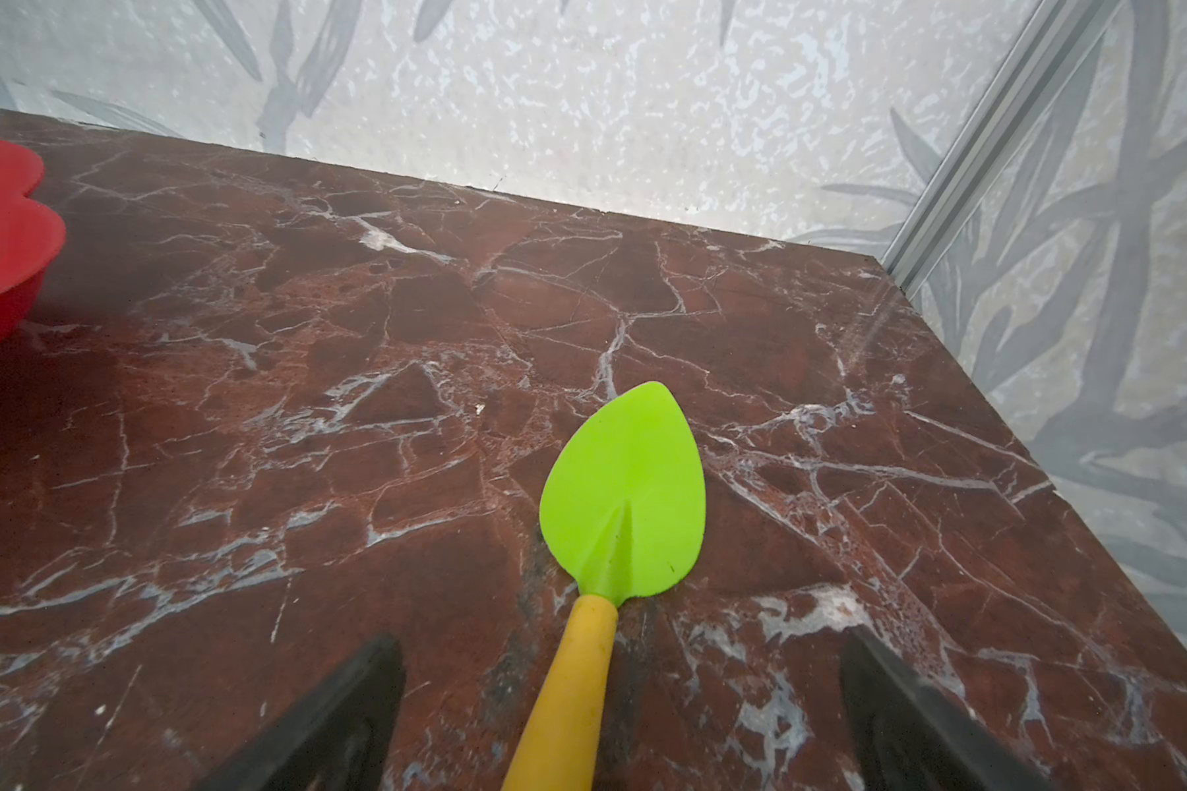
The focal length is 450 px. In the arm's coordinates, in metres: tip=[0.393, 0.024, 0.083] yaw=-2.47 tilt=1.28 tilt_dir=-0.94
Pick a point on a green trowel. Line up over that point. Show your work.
Green trowel: pixel (622, 501)
Going straight down, the gripper lands at: (583, 719)
Error right in the picture ~ 0.015 m
Error up in the picture ~ 0.081 m
Picture right, in the arm's axes = (cos(yaw), sin(yaw)) = (cos(-2.47), sin(-2.47)) = (-0.783, -0.622)
Picture up, in the arm's axes = (-sin(yaw), cos(yaw)) = (0.622, -0.783)
Move = error right * picture right + error up * picture up = 0.015 * (-0.783, -0.622) + 0.081 * (0.622, -0.783) = (0.039, -0.073) m
New position = tip + move = (0.393, 0.024) + (0.039, -0.073) = (0.432, -0.049) m
Distance to move = sqrt(0.039**2 + (-0.073)**2) = 0.083 m
Lined up before the move (within 0.02 m)? 0.083 >= 0.02, so no
